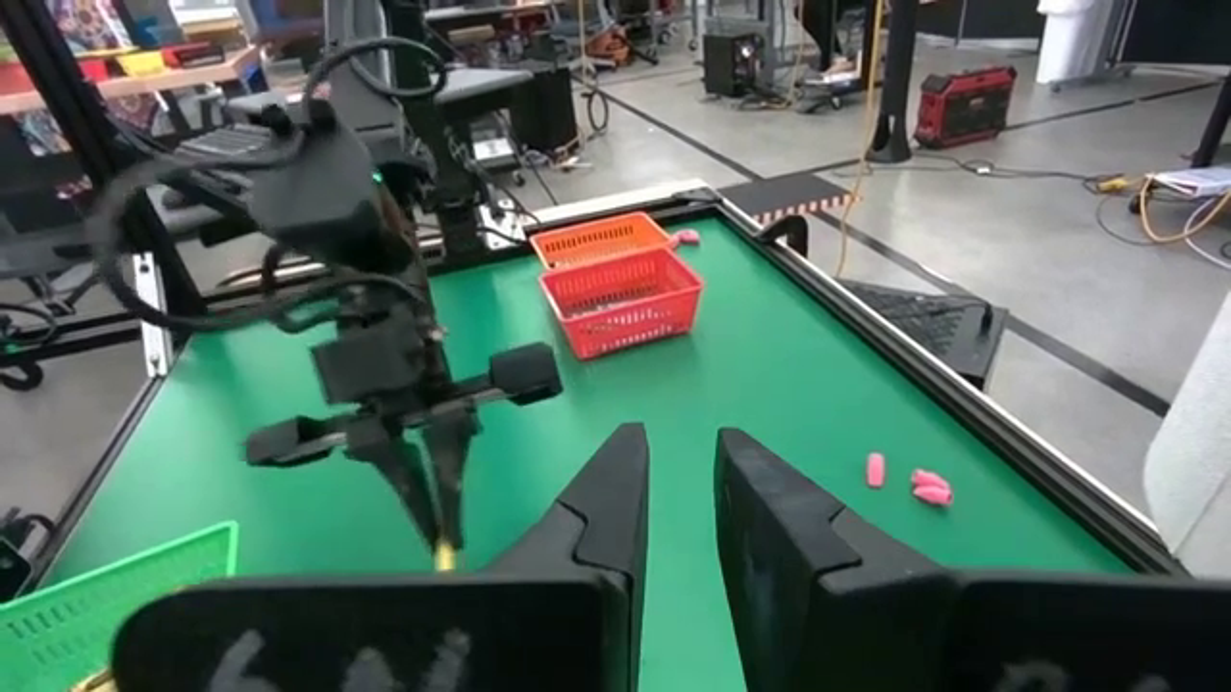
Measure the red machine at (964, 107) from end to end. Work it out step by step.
True span ~ 49.7 cm
Opposite edges: (918, 114), (1008, 102)
Span in the image = sqrt((1008 - 918)**2 + (114 - 102)**2) = 91 px
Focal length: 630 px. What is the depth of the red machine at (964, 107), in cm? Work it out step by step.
Distance = focal length * true span / span in the image = 630 * 49.7 / 91 = 344.1 cm
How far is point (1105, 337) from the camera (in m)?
1.909
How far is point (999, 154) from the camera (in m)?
3.260
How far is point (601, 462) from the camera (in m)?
0.088
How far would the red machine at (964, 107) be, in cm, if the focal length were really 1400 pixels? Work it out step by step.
Distance = focal length * true span / span in the image = 1400 * 49.7 / 91 = 764.6 cm
